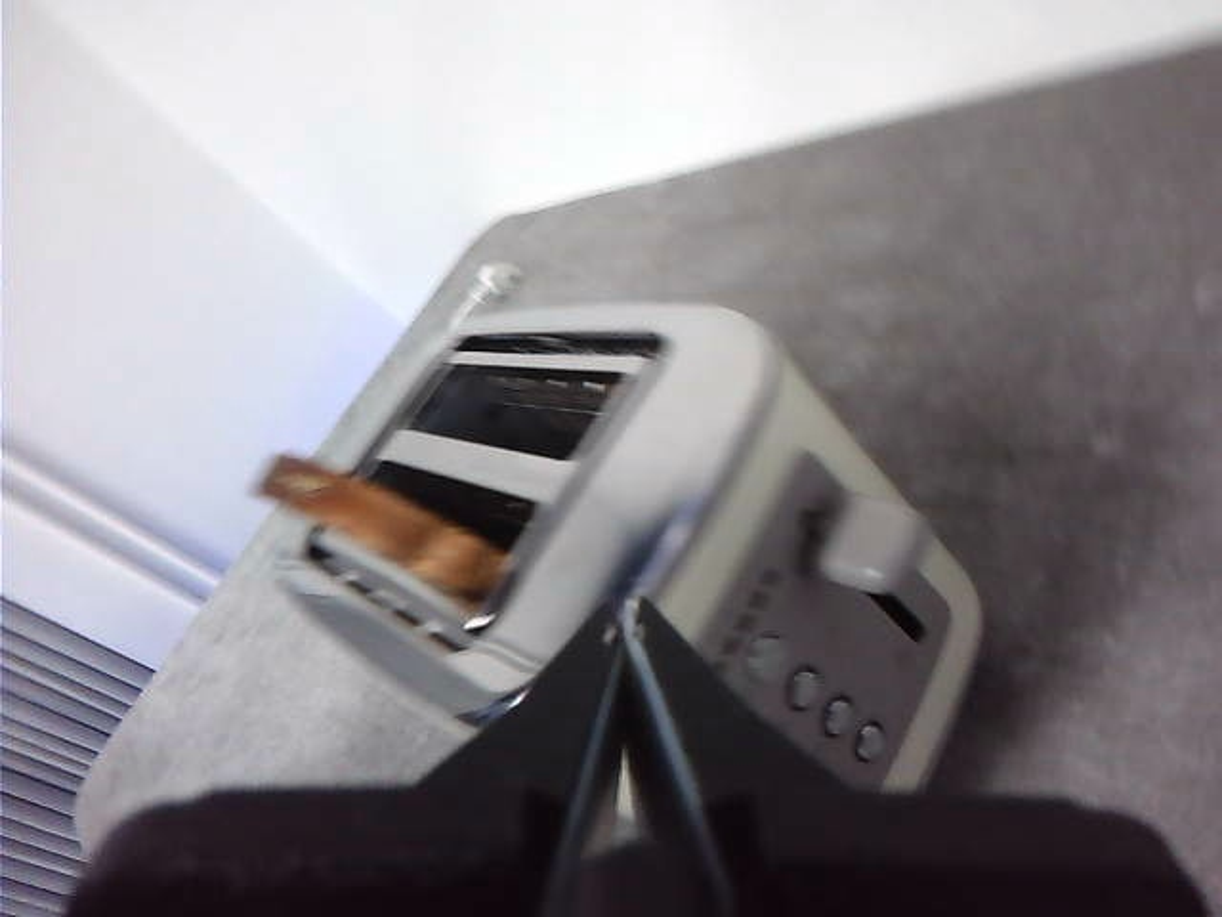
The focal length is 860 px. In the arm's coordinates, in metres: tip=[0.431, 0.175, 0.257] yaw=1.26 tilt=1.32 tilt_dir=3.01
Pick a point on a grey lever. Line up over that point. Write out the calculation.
Grey lever: pixel (869, 545)
Where the gripper would land: below the image
Gap right in the image ≈ 0.017 m
Gap up in the image ≈ 0.092 m
Image right, in the arm's axes = (cos(yaw), sin(yaw)) = (cos(1.26), sin(1.26)) = (0.306, 0.952)
Image up, in the arm's axes = (-sin(yaw), cos(yaw)) = (-0.952, 0.306)
Move = gap right · image right + gap up · image up = 0.017 · (0.306, 0.952) + 0.092 · (-0.952, 0.306) = (-0.082, 0.044) m
Target = tip + move = (0.431, 0.175) + (-0.082, 0.044) = (0.349, 0.219) m
Distance to move = √((-0.082)² + 0.044²) = 0.093 m
Lined up before moving (within 0.02 m)? 0.093 ≥ 0.02, so no
